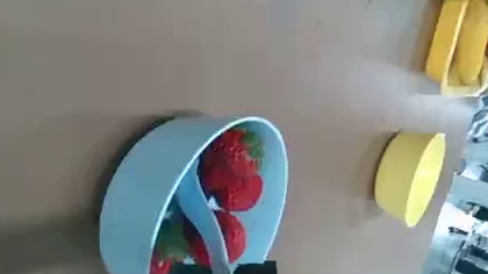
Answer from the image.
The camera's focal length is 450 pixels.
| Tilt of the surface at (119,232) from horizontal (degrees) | 84 |
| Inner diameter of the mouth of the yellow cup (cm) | 11.0 |
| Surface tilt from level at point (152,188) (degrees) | 82 |
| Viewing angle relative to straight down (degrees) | 54 |
